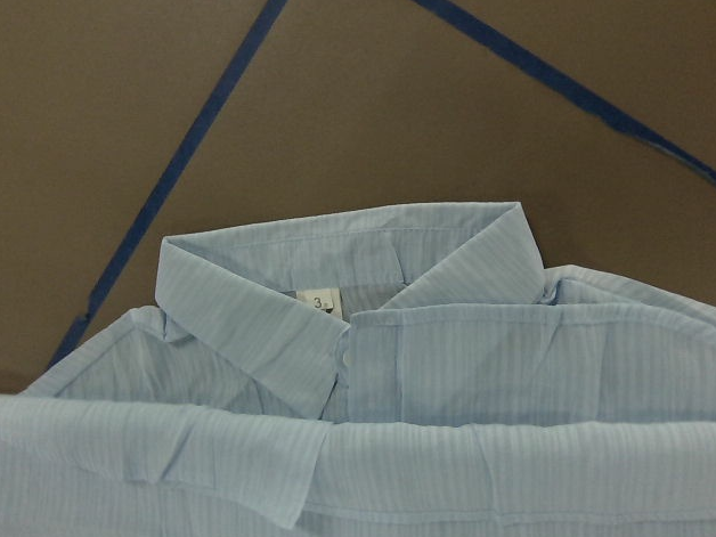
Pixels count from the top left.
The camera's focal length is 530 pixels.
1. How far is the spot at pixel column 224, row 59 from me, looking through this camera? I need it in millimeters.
304 mm
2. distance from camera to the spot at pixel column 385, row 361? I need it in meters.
0.252 m
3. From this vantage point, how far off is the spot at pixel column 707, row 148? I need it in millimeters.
257 mm
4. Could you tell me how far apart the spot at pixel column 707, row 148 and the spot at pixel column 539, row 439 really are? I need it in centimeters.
16.8 cm
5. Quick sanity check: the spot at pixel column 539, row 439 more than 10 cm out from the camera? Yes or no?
yes
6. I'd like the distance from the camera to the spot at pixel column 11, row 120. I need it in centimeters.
33.0 cm
